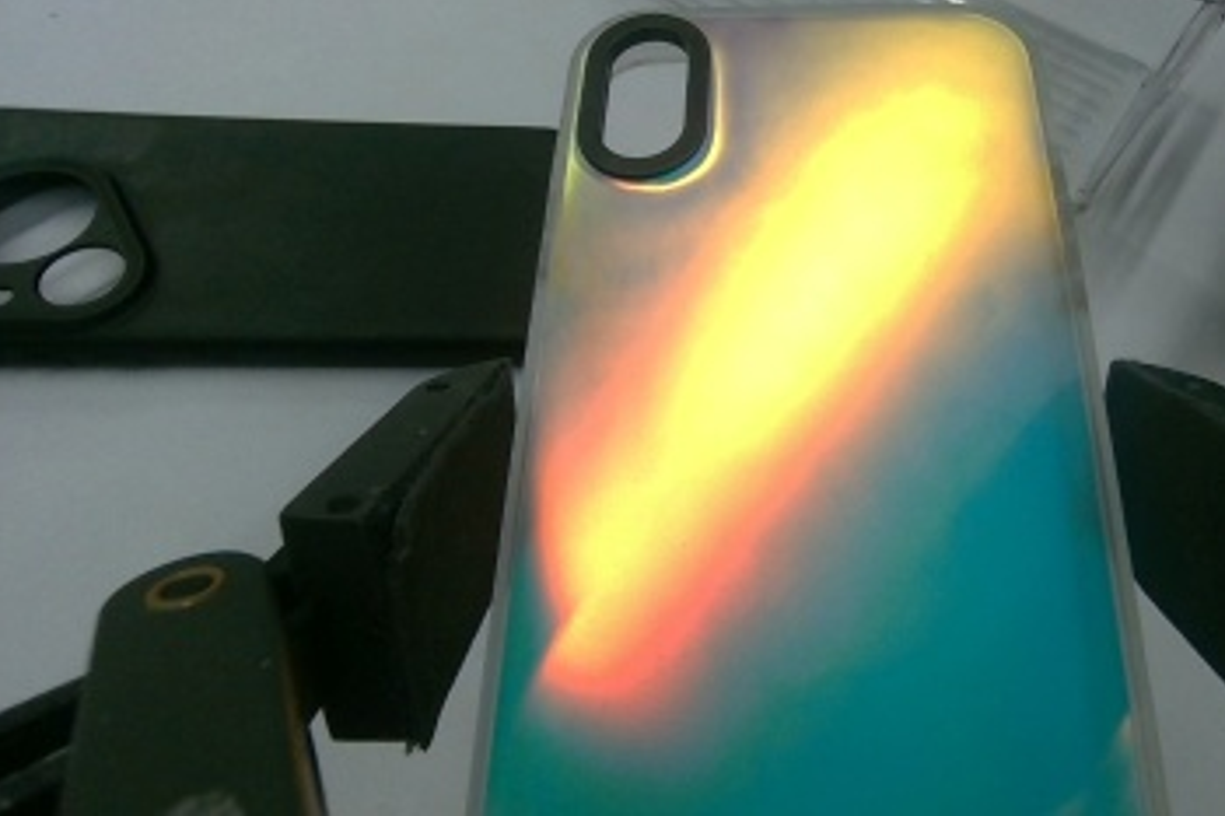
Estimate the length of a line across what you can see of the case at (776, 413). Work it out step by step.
True size ≈ 6.1 cm
Edges: (530, 413), (1100, 413)
Size in the image = 1100 - 530 = 570 px
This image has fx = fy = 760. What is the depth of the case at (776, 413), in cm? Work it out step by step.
Distance from the camera = focal length · true size / size in the image = 760 · 6.1 / 570 = 8.1 cm
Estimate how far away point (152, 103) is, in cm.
21.8
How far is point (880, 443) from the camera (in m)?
0.079
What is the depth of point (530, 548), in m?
0.077
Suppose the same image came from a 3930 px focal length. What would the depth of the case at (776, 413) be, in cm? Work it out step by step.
Distance from the camera = focal length · true size / size in the image = 3930 · 6.1 / 570 = 42.1 cm
